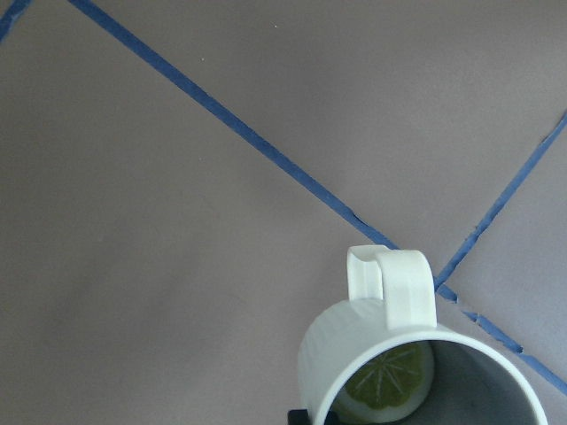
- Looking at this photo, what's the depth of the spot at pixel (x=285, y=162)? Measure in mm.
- 336 millimetres
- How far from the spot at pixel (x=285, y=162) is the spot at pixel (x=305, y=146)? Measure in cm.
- 2.1 centimetres
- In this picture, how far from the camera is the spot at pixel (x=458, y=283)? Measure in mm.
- 381 millimetres
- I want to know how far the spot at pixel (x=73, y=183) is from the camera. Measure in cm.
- 31.2 centimetres
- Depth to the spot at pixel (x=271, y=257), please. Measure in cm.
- 34.8 centimetres
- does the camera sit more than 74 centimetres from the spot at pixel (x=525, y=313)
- nope
